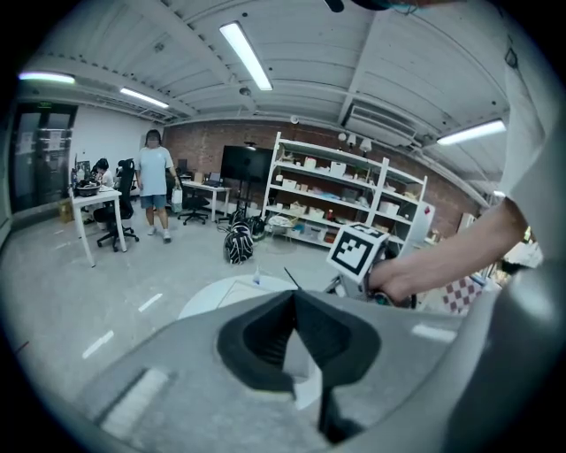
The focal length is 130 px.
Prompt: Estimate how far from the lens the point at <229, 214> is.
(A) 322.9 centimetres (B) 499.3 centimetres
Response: A

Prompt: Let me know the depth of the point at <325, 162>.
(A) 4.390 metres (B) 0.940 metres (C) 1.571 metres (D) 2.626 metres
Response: D

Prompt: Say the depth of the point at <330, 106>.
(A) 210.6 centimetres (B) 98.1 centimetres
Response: A

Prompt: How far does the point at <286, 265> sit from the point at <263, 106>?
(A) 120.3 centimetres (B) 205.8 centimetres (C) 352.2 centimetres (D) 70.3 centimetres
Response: C

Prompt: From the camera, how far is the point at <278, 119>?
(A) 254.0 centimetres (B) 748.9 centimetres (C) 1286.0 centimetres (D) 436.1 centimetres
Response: A

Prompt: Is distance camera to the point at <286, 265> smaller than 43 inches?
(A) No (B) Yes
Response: A

